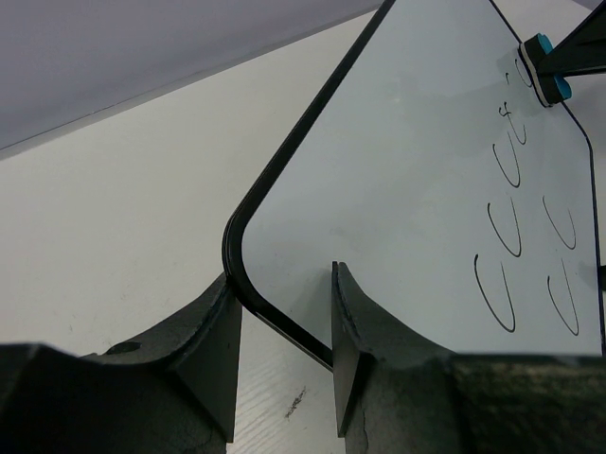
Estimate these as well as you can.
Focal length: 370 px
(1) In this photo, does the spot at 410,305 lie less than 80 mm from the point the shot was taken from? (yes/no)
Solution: no
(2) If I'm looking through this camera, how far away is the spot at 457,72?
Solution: Approximately 269 mm.
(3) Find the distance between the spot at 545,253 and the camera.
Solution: I'd estimate 287 mm.
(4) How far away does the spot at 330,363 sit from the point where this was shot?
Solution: I'd estimate 132 mm.
